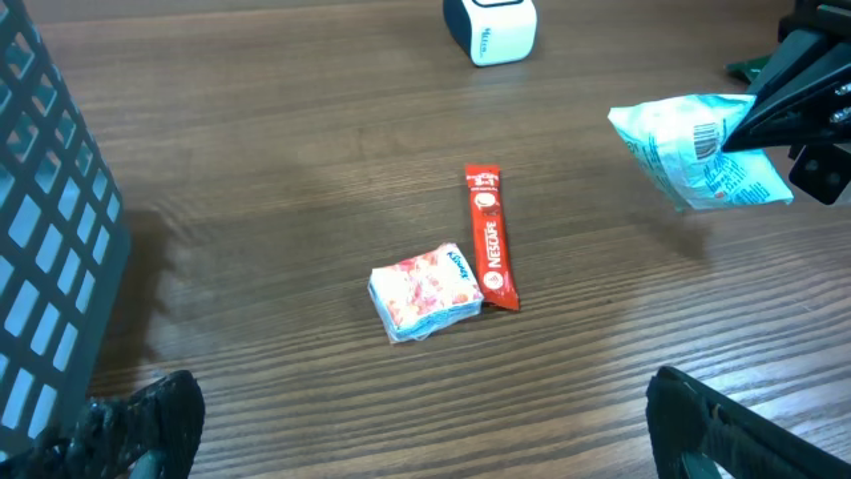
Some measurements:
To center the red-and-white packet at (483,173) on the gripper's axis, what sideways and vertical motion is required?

right 5.3 cm and down 5.0 cm

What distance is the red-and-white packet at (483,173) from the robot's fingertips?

33.0 cm

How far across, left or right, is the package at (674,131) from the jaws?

right 16.3 cm

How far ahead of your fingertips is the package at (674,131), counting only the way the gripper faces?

21.5 cm

